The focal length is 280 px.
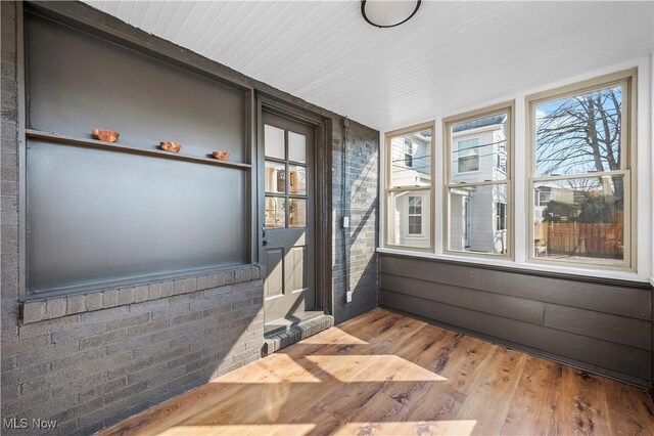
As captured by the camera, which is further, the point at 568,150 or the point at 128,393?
the point at 568,150

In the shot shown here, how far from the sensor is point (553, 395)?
2049mm

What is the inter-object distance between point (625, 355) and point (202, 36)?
4.00m

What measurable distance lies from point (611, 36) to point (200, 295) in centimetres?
344

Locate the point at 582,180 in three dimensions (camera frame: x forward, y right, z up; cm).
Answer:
(245, 224, 33)

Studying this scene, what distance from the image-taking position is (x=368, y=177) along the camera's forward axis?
380cm

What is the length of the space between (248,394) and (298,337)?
876mm

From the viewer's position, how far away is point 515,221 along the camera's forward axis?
2.78m

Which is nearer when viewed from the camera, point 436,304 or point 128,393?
point 128,393

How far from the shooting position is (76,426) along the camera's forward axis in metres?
1.62

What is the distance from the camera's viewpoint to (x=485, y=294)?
296 centimetres

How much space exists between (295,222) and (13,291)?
2.15 m

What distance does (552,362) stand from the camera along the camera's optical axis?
2.51m

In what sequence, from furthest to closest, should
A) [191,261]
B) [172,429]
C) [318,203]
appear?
[318,203], [191,261], [172,429]

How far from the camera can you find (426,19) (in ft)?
5.71

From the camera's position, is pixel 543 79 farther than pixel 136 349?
Yes

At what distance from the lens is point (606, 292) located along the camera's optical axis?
7.50ft

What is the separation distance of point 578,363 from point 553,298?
1.82 feet

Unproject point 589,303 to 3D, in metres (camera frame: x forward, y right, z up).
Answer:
(2.36, 2.21, -0.72)

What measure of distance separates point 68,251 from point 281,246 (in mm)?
1679

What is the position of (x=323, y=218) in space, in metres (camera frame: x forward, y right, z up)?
(3.31, -0.04, -0.01)

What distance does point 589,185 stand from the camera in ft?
7.95

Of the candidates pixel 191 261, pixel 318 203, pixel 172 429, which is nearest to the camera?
pixel 172 429
